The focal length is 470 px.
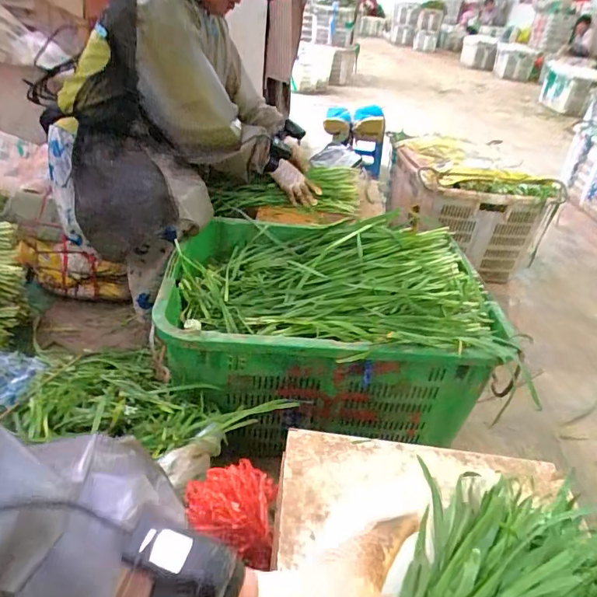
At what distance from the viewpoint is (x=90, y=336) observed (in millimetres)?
1321

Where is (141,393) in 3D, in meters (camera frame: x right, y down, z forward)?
(-0.286, 0.173, 0.848)

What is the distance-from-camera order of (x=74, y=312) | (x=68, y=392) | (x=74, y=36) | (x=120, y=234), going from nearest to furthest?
(x=68, y=392) → (x=120, y=234) → (x=74, y=312) → (x=74, y=36)

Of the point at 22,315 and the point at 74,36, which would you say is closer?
the point at 22,315

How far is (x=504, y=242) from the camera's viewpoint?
1654mm

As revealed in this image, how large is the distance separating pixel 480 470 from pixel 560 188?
129.2 centimetres

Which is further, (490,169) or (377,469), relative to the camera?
(490,169)

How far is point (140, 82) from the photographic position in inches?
44.37

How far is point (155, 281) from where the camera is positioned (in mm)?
1096

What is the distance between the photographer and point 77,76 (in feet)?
3.874

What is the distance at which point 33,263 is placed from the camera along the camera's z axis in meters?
1.372

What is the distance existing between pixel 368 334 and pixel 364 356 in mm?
41

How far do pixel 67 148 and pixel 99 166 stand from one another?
0.483ft

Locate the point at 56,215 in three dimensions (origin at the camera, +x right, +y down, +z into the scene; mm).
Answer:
(-632, -216, 1217)

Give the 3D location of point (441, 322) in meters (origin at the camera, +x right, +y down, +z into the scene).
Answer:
(0.268, 0.045, 0.877)

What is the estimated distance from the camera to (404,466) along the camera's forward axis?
0.644 m

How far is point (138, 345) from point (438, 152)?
126.0 cm

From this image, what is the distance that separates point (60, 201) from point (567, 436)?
1.405m

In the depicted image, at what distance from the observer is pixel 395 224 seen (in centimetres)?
110.8

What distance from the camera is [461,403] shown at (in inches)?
36.51

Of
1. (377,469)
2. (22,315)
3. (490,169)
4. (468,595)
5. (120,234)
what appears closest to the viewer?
(468,595)

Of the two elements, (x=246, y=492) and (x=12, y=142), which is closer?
(x=246, y=492)

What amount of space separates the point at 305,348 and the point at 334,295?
0.170 meters
